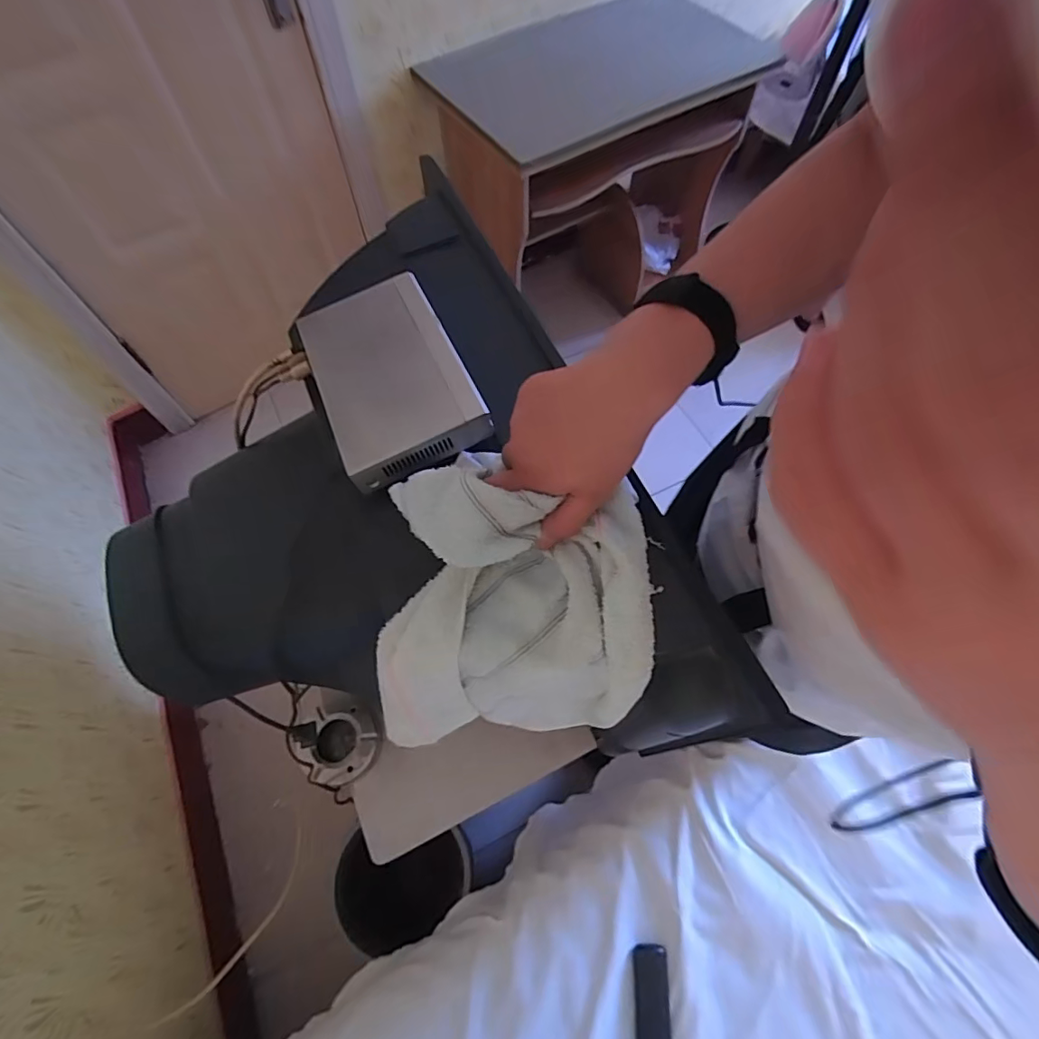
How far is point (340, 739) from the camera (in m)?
0.736
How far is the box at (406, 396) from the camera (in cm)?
45.8
